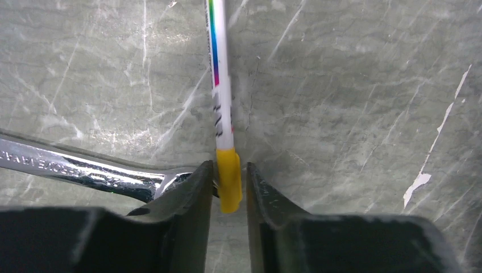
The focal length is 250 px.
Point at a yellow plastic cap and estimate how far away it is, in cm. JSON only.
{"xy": [229, 193], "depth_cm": 16.0}
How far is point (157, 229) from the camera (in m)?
0.051
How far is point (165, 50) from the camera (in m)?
0.138
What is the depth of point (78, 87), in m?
0.137
